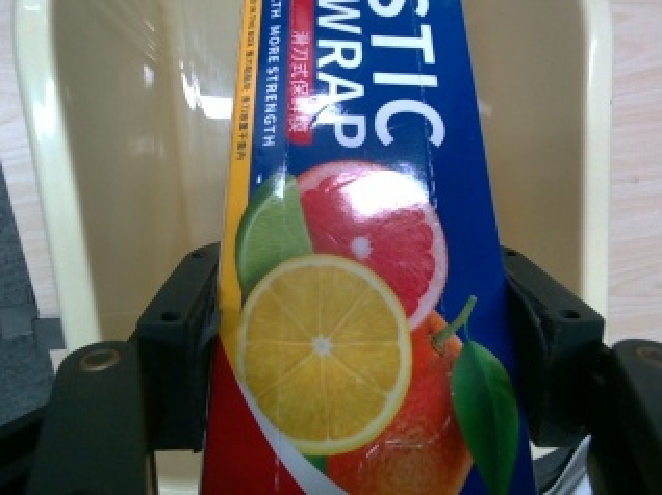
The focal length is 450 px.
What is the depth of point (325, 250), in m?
0.08
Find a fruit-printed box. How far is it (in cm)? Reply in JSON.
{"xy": [365, 398], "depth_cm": 7.5}
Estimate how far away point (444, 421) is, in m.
0.07
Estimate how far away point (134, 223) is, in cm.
17.0
